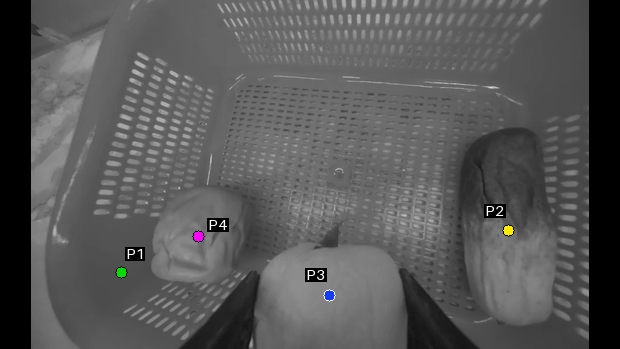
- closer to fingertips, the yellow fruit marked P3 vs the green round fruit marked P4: yellow fruit
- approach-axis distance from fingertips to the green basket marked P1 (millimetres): 46
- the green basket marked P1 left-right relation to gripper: left
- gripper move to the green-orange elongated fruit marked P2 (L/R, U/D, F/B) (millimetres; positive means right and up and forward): [115, 1, 30]
